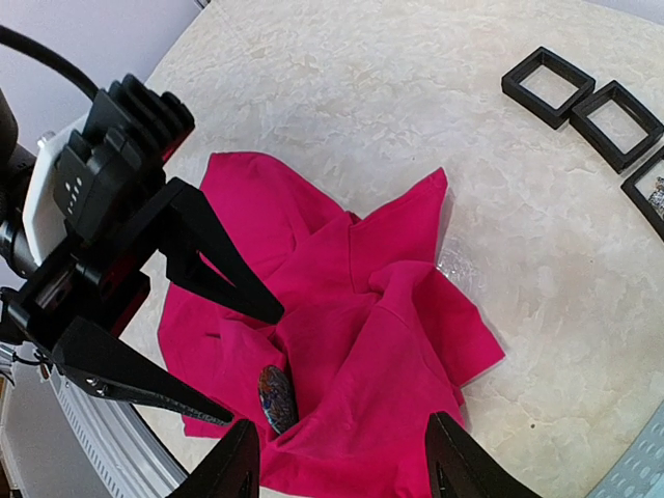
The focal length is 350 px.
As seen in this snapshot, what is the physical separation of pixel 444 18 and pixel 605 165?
0.262 metres

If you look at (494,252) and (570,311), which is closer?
(570,311)

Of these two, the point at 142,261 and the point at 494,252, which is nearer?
the point at 142,261

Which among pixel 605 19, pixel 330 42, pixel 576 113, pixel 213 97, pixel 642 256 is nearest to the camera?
pixel 642 256

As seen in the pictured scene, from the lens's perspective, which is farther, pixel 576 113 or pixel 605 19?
pixel 605 19

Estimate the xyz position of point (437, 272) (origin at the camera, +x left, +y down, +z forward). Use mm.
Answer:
(-69, 15, 229)

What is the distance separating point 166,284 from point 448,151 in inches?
13.65

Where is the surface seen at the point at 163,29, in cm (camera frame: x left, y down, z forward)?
(39.9, -51.3, 64.6)

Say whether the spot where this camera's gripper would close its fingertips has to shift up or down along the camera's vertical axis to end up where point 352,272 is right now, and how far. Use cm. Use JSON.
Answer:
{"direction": "up", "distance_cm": 3.5}

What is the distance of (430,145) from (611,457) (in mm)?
308

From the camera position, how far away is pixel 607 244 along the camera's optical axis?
222mm

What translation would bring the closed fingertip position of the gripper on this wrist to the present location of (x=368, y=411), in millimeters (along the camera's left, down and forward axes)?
(-16, 29, 72)

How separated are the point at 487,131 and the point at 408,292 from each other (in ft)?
0.625

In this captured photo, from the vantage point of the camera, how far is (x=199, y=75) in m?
0.530

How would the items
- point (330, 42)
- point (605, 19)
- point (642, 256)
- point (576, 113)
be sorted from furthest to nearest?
point (330, 42) → point (605, 19) → point (576, 113) → point (642, 256)

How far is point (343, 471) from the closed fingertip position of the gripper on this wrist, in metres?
0.178

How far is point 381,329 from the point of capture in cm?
18.3

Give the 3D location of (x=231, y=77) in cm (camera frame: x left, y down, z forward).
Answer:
(15.7, -26.4, 48.1)

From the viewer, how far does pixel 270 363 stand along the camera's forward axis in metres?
0.199

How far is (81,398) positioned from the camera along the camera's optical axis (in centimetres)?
41.0

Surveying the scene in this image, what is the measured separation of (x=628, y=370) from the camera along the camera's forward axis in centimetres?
18.8

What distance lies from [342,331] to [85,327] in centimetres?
13.9

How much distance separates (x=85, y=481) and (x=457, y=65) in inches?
29.39

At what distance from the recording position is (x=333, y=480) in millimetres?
229

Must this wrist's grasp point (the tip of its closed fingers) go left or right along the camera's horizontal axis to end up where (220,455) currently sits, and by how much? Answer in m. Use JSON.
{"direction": "left", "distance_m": 0.028}

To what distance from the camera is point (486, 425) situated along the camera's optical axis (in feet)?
0.728

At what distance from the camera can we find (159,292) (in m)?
0.396
